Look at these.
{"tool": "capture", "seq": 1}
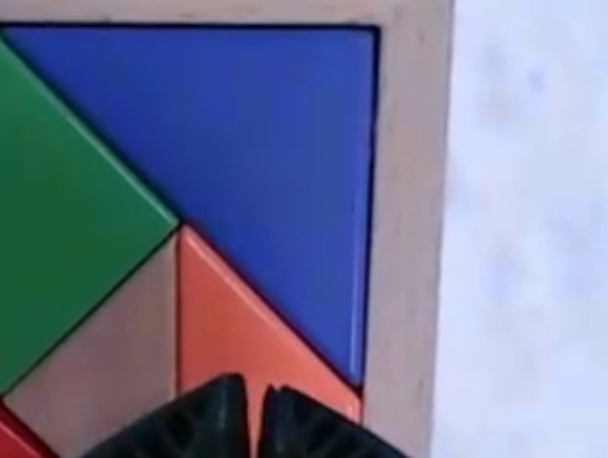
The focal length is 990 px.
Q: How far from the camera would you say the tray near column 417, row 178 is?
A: ~13.2 centimeters.
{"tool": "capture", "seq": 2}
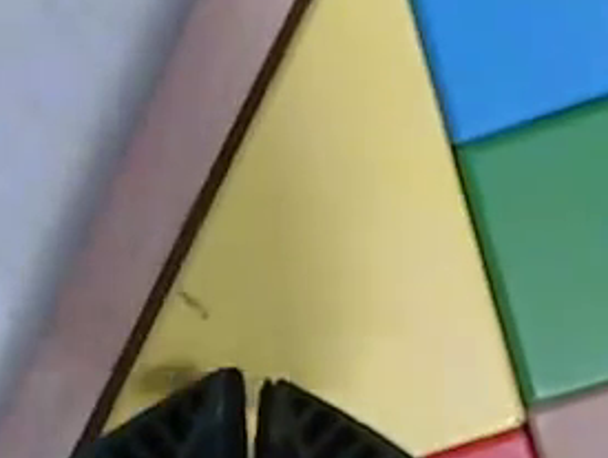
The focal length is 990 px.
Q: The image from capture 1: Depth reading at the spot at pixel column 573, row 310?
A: ~14.2 centimeters.
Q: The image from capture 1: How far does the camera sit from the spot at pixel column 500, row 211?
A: ~14.0 centimeters.
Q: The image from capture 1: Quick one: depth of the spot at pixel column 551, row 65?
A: ~13.7 centimeters.
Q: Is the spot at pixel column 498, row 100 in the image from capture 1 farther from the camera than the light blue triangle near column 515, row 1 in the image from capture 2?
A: Yep.
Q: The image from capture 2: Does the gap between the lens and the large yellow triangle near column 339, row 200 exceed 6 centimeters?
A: Yep.
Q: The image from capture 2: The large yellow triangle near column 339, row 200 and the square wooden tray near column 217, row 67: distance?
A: ~2.2 centimeters.
